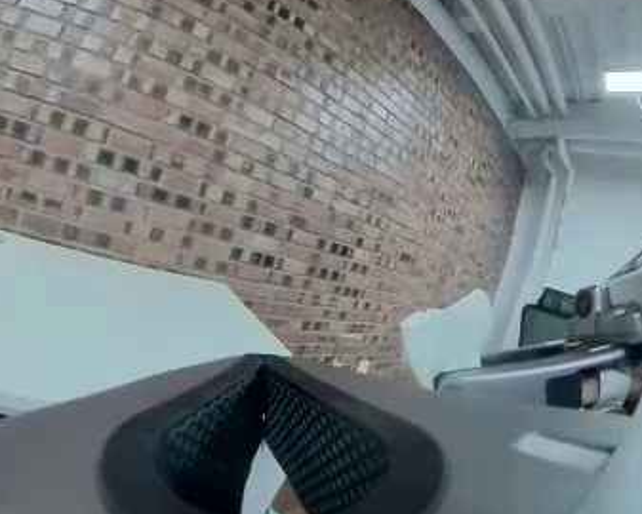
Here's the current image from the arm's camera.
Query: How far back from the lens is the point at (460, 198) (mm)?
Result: About 1910mm
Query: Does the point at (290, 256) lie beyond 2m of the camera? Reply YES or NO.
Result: NO
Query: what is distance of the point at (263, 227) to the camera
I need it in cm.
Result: About 100.6cm
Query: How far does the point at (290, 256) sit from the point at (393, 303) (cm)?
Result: About 80.5cm
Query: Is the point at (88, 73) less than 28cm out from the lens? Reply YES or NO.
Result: NO
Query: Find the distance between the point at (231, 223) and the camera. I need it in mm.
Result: About 922mm
